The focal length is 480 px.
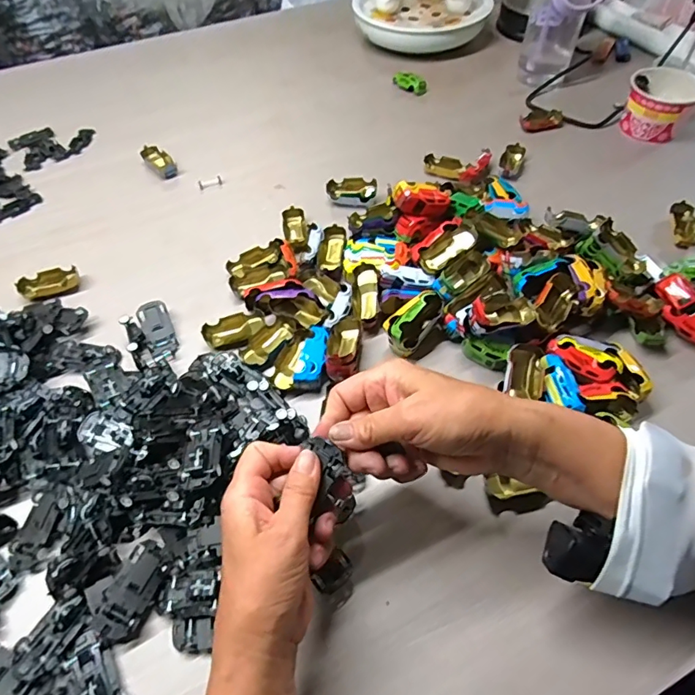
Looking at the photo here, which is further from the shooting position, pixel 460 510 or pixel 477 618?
pixel 460 510

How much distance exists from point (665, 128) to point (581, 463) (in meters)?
0.585

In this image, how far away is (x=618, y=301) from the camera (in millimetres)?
477

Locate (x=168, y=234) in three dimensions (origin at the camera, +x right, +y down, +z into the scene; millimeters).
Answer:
(-225, -142, 606)

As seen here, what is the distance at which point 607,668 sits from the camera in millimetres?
329

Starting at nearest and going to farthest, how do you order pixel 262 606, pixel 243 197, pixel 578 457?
pixel 262 606, pixel 578 457, pixel 243 197

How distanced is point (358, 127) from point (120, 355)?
52.6 centimetres

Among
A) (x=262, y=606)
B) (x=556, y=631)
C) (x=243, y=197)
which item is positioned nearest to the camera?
(x=262, y=606)

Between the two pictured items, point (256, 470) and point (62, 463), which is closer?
point (256, 470)

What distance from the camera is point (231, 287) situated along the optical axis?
529mm

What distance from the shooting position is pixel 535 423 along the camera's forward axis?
0.977ft

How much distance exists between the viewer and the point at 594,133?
2.328 feet

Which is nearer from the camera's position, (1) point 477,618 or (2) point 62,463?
(1) point 477,618

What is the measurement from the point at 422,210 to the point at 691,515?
379 millimetres

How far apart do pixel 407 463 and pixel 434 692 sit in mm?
150

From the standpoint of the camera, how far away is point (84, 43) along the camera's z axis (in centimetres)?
184.8

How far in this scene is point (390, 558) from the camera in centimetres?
37.8

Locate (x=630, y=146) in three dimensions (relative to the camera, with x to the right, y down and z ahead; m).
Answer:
(0.406, -0.288, 0.690)

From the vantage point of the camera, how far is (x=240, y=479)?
31.5 cm

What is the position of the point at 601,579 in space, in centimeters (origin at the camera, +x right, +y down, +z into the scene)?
(16.0, 14.6, 30.4)

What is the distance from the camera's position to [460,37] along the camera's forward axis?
2.765ft

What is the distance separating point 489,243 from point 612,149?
0.321 metres

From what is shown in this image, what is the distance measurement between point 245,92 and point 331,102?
6.21 inches
